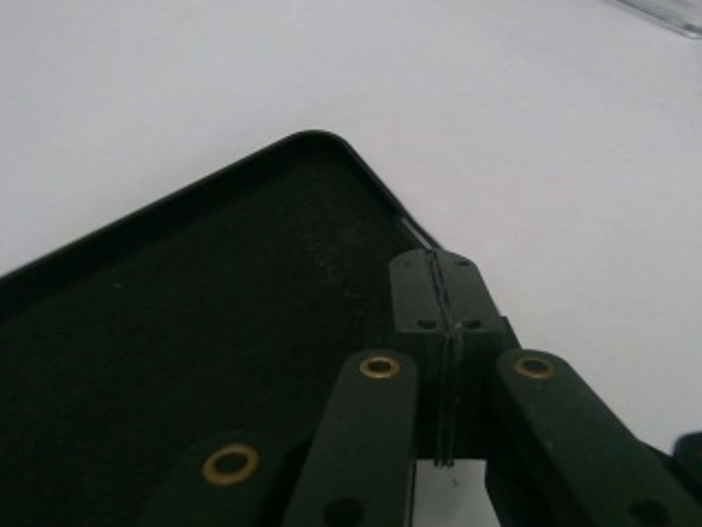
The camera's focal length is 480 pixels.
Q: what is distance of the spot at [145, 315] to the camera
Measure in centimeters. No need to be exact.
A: approx. 10 cm
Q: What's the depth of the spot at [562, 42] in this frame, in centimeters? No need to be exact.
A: approx. 17 cm
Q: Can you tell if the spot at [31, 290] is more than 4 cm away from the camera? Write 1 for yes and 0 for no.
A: 1
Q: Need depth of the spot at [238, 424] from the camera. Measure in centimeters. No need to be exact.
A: approx. 9 cm
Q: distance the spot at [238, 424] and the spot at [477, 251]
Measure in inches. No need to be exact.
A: approx. 3 in
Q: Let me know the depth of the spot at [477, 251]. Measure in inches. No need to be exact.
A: approx. 5 in
